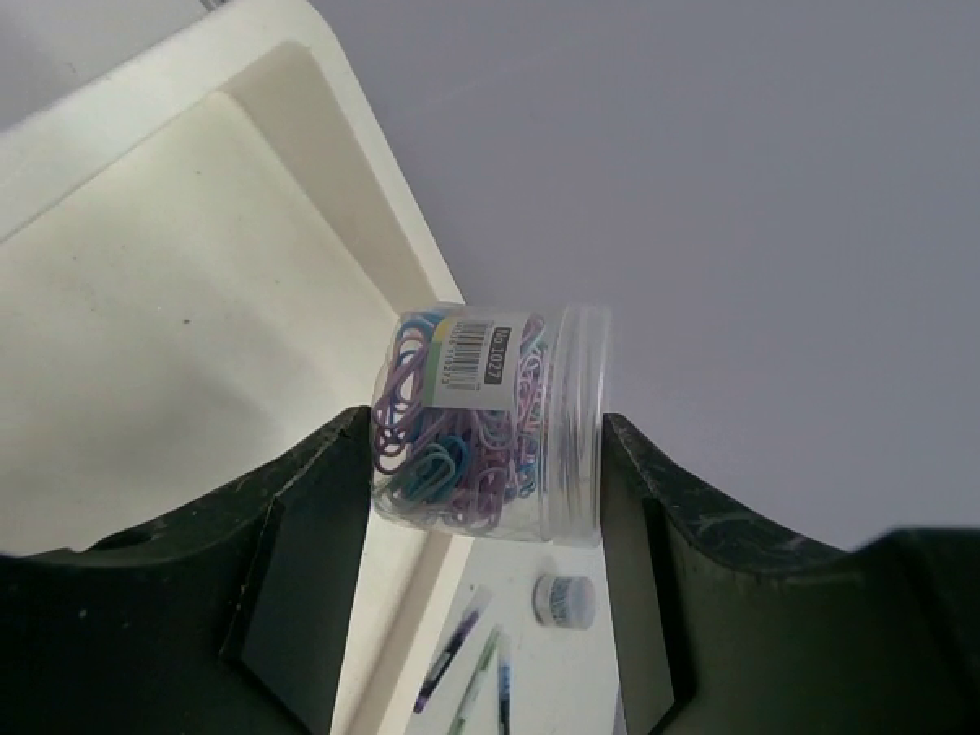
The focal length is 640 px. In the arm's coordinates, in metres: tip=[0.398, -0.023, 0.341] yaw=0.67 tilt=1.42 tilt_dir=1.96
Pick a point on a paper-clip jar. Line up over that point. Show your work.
Paper-clip jar: at (490, 394)
Going straight down, the gripper lands at: (484, 422)
Offset right in the picture ≈ -0.010 m
Offset up in the picture ≈ 0.004 m
Picture right, in the arm's axes = (cos(yaw), sin(yaw)) = (cos(0.67), sin(0.67)) = (0.784, 0.621)
Picture up, in the arm's axes = (-sin(yaw), cos(yaw)) = (-0.621, 0.784)
Move = offset right × picture right + offset up × picture up = -0.010 × (0.784, 0.621) + 0.004 × (-0.621, 0.784) = (-0.010, -0.003) m
New position = tip + move = (0.398, -0.023) + (-0.010, -0.003) = (0.388, -0.026) m
Distance to move = √((-0.010)² + (-0.003)²) = 0.010 m
Lined up before moving (within 0.02 m)? 0.010 < 0.02, so yes
